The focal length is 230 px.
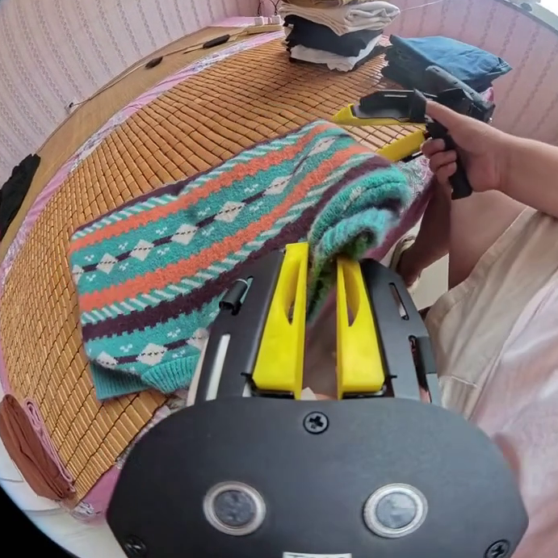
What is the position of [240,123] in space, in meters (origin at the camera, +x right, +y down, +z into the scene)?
(-0.112, -0.370, 0.473)

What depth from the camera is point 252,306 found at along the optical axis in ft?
0.291

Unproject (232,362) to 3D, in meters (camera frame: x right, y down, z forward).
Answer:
(-0.016, 0.027, 0.072)

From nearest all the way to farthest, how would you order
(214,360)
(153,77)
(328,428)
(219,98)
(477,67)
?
(328,428) → (214,360) → (477,67) → (219,98) → (153,77)

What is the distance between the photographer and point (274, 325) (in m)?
0.082

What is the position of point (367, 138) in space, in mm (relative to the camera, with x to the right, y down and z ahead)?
(175, -289, 384)

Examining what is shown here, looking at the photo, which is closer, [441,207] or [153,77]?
[441,207]

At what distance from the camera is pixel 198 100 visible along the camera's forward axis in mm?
561

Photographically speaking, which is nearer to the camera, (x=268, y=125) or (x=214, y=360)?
(x=214, y=360)

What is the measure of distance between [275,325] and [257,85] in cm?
74.7

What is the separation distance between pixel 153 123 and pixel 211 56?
554mm

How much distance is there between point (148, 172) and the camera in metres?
0.484

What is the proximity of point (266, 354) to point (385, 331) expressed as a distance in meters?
0.041

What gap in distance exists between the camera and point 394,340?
0.229 feet

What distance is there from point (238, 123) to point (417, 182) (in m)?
0.440

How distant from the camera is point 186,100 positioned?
1.899 feet

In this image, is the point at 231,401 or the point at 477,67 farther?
the point at 477,67

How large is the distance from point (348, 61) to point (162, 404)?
35.91 inches

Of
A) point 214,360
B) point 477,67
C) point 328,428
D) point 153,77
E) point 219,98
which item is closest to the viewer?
point 328,428

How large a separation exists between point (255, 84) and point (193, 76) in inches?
14.61

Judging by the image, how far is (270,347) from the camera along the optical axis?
0.248 ft

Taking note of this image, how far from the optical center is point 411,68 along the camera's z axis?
0.352 metres

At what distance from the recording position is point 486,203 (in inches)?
8.73
